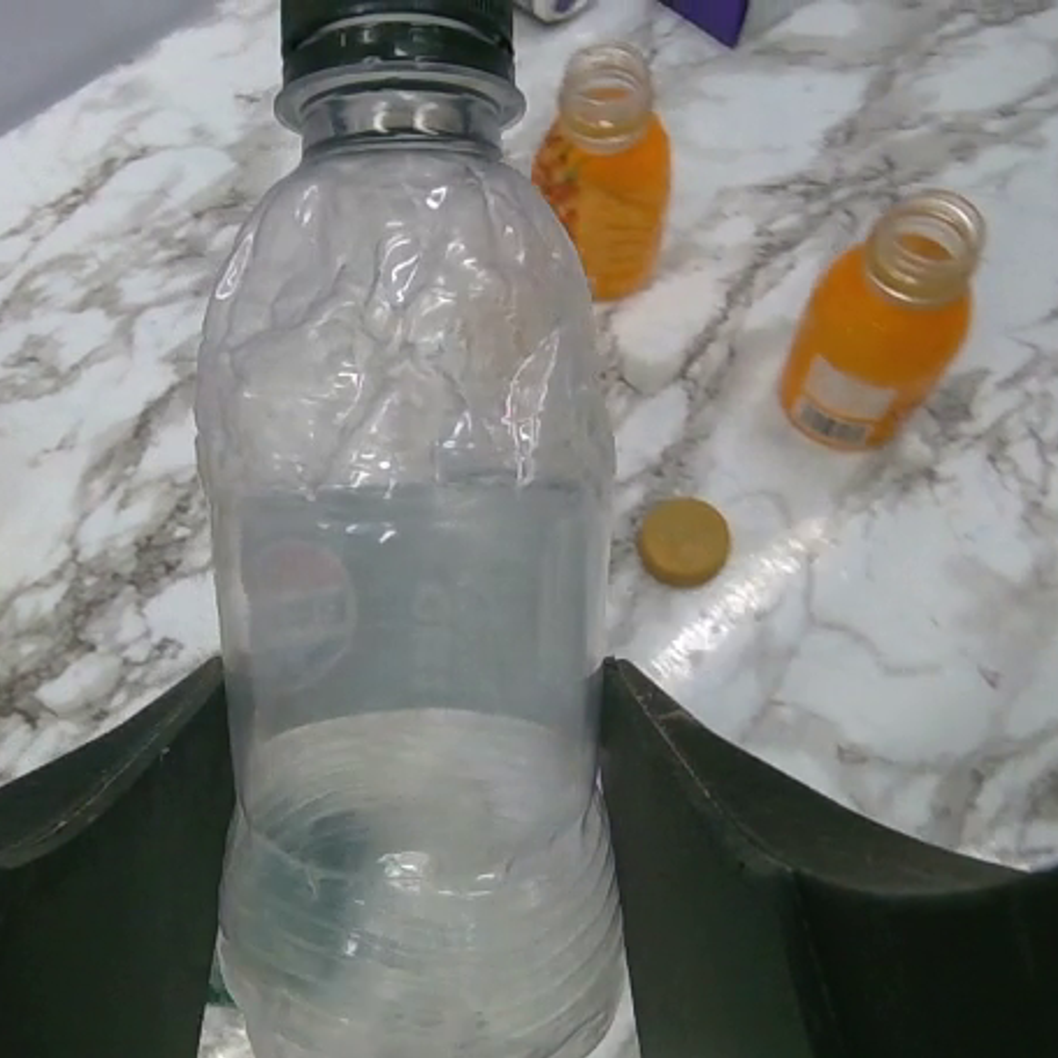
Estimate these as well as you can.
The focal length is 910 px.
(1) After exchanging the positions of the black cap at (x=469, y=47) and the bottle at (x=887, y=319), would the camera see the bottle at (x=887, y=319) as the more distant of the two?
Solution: No.
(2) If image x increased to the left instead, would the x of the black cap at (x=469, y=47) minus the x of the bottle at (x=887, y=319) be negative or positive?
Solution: Positive.
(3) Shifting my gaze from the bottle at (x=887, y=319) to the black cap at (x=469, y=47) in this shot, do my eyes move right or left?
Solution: Left.
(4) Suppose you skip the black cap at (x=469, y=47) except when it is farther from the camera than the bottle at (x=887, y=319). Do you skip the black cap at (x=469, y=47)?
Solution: Yes.
